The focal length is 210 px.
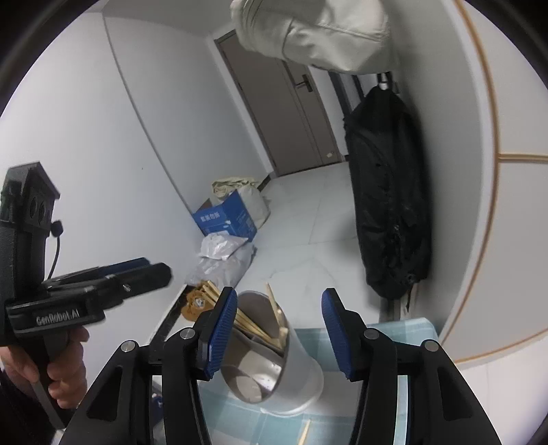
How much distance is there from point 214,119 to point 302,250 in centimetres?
148.3

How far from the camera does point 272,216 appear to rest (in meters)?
1.798

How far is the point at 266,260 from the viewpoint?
1.323 meters

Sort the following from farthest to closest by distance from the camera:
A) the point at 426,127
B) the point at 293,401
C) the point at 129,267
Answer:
1. the point at 426,127
2. the point at 293,401
3. the point at 129,267

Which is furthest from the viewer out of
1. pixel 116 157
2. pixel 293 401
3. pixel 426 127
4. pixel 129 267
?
pixel 116 157

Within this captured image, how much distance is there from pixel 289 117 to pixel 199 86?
105.6 centimetres

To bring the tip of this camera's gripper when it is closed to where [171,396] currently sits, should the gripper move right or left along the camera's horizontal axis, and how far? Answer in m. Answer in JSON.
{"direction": "left", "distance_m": 0.035}

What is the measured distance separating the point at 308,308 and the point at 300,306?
45mm

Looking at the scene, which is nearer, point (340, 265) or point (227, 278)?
point (340, 265)

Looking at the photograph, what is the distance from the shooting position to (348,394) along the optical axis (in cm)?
23.1

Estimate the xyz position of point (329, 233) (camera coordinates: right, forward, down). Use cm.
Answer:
(31.6, 130.6, -2.1)

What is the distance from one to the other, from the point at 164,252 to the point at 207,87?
1.623m

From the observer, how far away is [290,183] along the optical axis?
2301mm

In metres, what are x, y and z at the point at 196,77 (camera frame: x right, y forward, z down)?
(-0.784, 1.464, -1.506)

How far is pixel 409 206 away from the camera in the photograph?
1.016 feet

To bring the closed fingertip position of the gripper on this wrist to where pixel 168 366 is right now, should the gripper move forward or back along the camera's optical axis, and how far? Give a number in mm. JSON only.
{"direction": "back", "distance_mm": 71}

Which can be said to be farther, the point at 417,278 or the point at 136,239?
the point at 136,239

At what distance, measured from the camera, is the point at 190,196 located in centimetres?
142.1

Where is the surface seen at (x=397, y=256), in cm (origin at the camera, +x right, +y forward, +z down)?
(23.4, 37.3, 3.9)

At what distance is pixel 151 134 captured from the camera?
1.097 meters

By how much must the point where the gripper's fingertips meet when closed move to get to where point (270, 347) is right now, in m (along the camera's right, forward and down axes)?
(-0.010, 0.070, 0.079)

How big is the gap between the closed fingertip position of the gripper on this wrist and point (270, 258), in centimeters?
120.5

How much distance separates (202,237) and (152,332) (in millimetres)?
770

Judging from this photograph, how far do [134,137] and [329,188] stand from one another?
161.0 centimetres

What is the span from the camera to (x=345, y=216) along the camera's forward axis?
138.6 centimetres

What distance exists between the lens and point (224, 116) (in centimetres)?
185.2

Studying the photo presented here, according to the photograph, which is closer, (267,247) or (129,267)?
(129,267)
